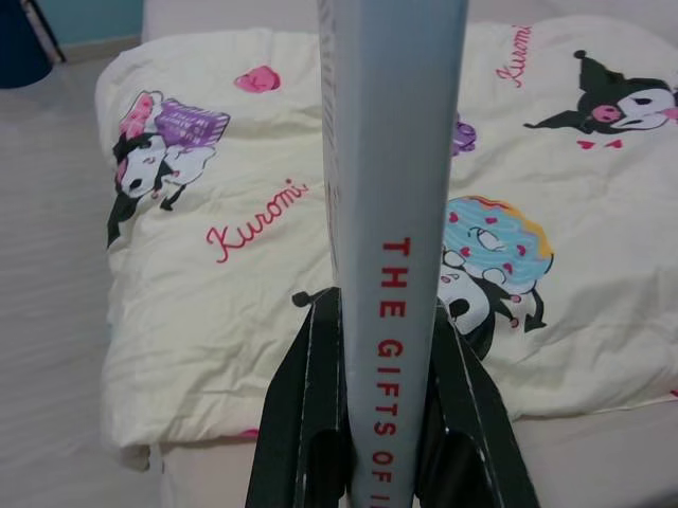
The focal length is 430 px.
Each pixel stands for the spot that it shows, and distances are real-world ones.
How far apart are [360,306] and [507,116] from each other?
65.9 centimetres

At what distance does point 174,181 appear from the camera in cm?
54.5

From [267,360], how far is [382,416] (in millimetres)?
372

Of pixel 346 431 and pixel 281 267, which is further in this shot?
pixel 281 267

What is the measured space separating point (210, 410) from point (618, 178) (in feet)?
1.802

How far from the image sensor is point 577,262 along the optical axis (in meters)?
0.471

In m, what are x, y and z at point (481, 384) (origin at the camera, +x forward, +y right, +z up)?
(0.071, 0.022, -0.021)

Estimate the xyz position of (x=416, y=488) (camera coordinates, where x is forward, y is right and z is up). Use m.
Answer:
(0.075, 0.012, -0.040)

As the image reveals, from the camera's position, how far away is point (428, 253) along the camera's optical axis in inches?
2.37

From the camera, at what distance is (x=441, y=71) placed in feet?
0.174

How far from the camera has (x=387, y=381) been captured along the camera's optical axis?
0.065 metres

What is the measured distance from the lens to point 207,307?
1.472 feet

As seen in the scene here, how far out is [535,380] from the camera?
1.385ft

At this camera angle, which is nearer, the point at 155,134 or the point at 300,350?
the point at 300,350

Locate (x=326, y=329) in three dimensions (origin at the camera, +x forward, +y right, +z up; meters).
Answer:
(0.081, -0.004, -0.014)

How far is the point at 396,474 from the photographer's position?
7.3 centimetres

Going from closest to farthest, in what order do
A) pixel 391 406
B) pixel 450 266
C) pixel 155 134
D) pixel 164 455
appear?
pixel 391 406 < pixel 164 455 < pixel 450 266 < pixel 155 134

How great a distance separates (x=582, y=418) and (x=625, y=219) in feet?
0.785

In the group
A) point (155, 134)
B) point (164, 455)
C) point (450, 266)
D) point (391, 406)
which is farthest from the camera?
point (155, 134)

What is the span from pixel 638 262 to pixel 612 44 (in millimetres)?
472

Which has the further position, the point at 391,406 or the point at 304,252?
the point at 304,252

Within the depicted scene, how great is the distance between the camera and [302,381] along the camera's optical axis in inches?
2.87

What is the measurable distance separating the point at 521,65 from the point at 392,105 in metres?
0.766
